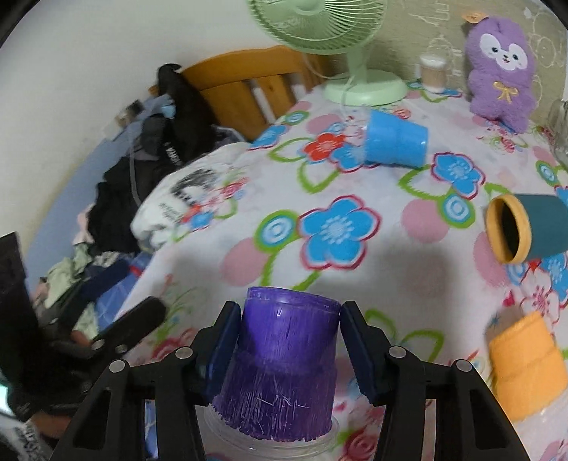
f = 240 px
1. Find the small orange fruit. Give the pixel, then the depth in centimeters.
not in frame
2. Is there a purple cup in view?
yes
3. Depth check: which is nearer the camera, the point at [110, 171] or the flowered table at [368, 184]?
the flowered table at [368, 184]
4. What distance is the point at [442, 90] from the camera at? Round it.
~33 cm
